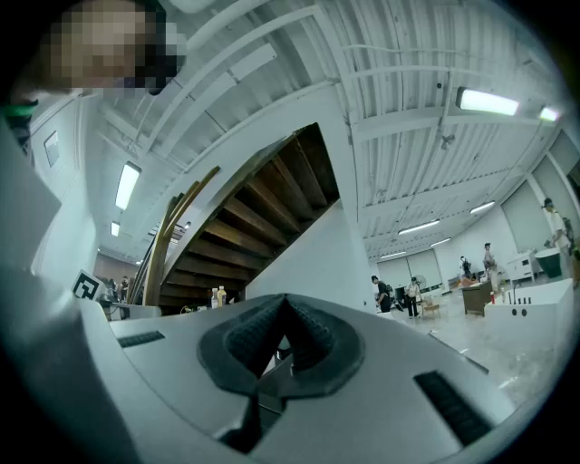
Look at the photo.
What's the camera depth reading for point (303, 198)? (in cm) Digits only.
Answer: 166
between point (269, 126) and point (302, 168) which is further from camera
Answer: point (302, 168)
Would you say point (210, 270) or point (308, 144) is farther from the camera?
Answer: point (210, 270)
please estimate depth for point (375, 232)
(in cm) Digits only.
Answer: 371
